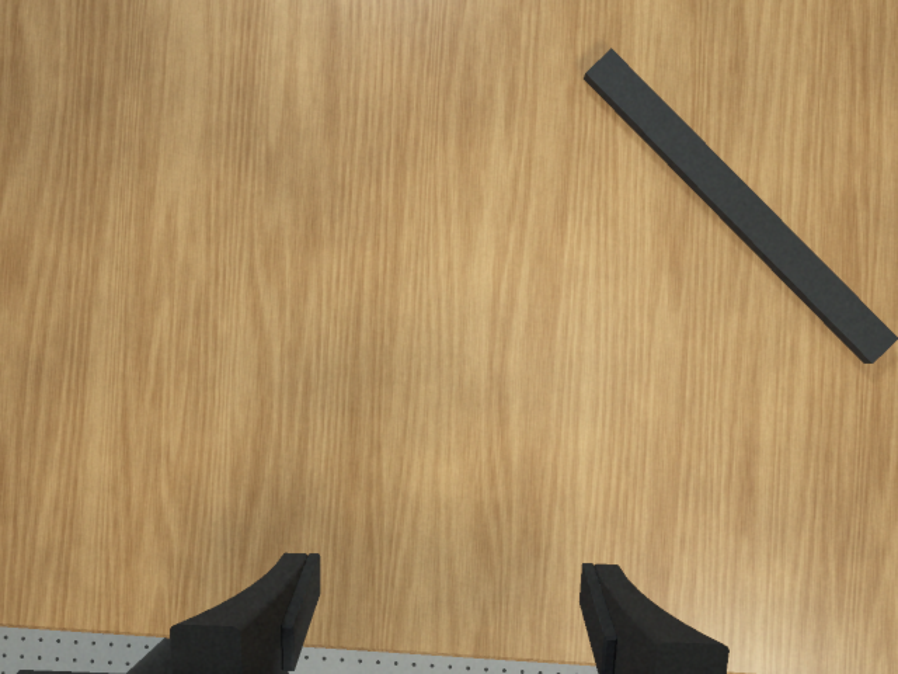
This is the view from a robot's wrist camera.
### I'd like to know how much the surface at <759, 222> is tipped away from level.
0°

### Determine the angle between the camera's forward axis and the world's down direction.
2°

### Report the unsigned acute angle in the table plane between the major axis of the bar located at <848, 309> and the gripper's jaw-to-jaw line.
44°

